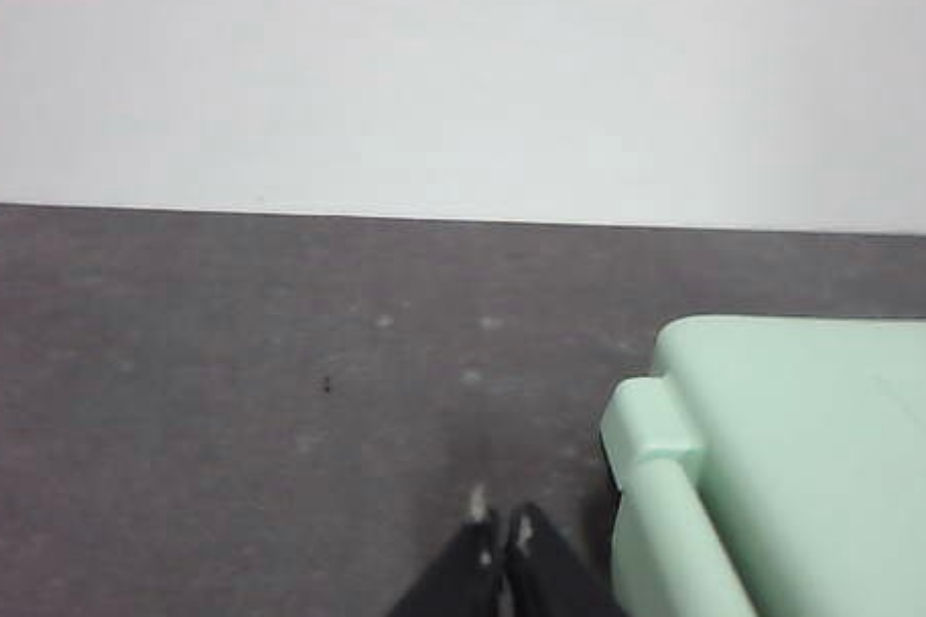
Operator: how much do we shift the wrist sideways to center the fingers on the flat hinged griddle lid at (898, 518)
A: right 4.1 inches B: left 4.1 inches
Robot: A
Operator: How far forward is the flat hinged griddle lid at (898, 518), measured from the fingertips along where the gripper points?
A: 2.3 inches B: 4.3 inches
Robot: B
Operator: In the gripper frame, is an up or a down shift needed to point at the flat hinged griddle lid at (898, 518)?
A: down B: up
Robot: A
